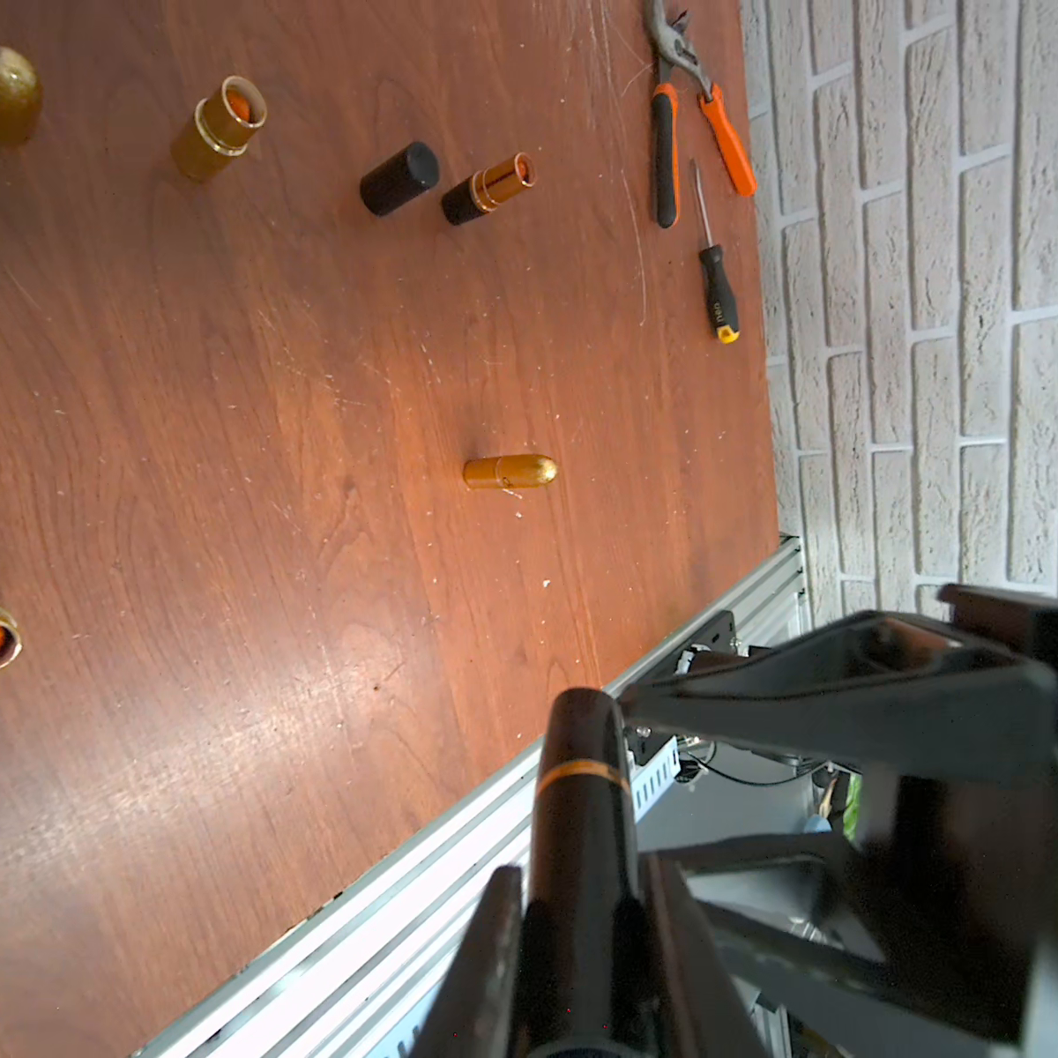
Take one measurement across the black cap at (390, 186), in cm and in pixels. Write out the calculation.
Actual span ≈ 4.8 cm
Edges: (365, 204), (435, 156)
Apparent span = √((435 − 365)² + (204 − 156)²) = 85 px
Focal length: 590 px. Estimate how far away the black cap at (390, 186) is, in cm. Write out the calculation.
Depth = focal length × actual span / apparent span = 590 × 4.8 / 85 = 33.3 cm
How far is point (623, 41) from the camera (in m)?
0.482
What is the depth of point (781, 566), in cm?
76.6
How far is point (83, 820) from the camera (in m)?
0.249
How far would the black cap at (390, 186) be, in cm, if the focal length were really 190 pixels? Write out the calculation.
Depth = focal length × actual span / apparent span = 190 × 4.8 / 85 = 10.7 cm
